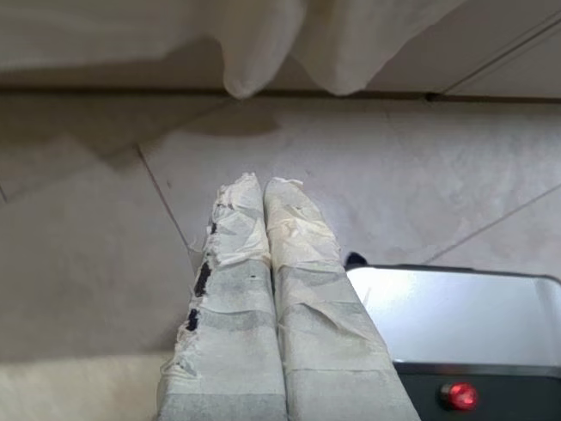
Need to know the nearer one: the spot at 429,334 or the spot at 444,33. The spot at 429,334 sits closer.
depth of the spot at 389,46
Report lengths in cm. Roughly is fine. 58 centimeters or so.
What is the depth value of the spot at 339,198 in cm? Roughly is fine. Its depth is about 82 centimeters.
